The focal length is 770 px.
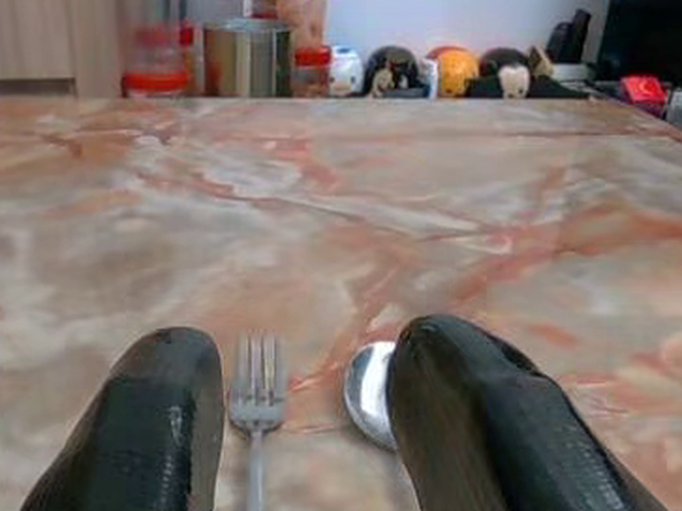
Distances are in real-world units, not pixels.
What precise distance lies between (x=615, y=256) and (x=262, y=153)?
316 millimetres

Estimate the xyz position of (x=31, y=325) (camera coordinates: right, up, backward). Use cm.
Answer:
(-16.3, -3.7, -38.0)

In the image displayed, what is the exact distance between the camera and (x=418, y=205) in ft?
1.863

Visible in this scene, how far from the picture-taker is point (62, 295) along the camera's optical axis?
0.412 m

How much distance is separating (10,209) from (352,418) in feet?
1.113

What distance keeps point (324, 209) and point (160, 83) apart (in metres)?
0.740

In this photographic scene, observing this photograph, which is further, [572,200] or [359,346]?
[572,200]

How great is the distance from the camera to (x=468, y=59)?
59.87 inches

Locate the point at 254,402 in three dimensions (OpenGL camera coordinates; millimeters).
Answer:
(-38, -65, -327)

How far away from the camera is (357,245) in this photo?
0.497 m

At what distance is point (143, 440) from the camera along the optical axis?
6.6cm

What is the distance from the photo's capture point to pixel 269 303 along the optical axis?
416 millimetres

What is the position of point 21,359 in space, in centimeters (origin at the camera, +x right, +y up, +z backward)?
(-15.5, -5.1, -35.0)

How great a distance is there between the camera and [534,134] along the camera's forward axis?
0.782 meters

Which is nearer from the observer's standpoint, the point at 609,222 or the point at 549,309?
the point at 549,309

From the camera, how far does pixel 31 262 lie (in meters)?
0.452

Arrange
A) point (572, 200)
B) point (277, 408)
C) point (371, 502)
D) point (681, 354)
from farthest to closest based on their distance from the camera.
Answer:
point (572, 200) > point (681, 354) > point (277, 408) > point (371, 502)

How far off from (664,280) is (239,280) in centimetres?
25.1

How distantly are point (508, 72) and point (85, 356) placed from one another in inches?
50.80

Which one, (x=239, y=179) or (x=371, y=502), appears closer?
(x=371, y=502)

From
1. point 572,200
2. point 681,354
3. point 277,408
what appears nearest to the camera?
point 277,408

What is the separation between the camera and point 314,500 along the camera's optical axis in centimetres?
27.6

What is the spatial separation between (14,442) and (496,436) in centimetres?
27.6
